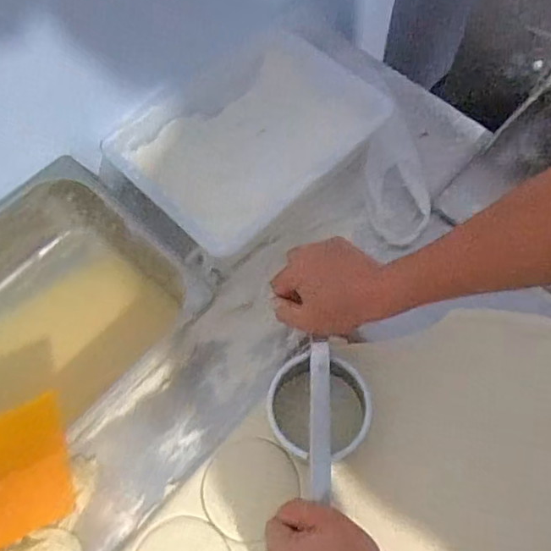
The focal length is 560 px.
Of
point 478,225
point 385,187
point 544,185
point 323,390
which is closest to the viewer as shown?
point 544,185

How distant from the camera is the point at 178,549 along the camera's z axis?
1.882 ft

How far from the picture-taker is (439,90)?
929 mm

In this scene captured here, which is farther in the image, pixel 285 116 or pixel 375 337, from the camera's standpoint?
pixel 285 116

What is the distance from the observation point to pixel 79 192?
69.1 centimetres

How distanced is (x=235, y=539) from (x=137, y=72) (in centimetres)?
57.7

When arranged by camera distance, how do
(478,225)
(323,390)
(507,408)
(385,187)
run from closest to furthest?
(478,225)
(323,390)
(507,408)
(385,187)

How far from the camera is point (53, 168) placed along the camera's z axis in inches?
25.37

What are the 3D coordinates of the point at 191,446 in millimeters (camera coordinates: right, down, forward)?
(-91, 185, 620)

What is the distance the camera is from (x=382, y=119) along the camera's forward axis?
29.34 inches

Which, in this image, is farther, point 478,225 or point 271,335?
point 271,335

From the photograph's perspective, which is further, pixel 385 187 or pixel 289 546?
pixel 385 187

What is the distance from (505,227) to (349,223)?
27.1 centimetres

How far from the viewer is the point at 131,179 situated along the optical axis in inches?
26.22

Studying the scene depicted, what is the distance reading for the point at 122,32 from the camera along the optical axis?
0.702 meters

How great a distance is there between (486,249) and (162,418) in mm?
389

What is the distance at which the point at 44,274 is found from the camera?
0.711 metres

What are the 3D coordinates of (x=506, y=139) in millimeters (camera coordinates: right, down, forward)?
(335, -198, 801)

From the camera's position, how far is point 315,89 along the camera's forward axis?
758mm

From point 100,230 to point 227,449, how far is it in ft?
1.053

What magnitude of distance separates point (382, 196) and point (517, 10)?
1.070 feet

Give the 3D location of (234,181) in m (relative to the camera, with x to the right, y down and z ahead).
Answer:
(-0.053, -0.123, 0.725)

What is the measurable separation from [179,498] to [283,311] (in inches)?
8.78
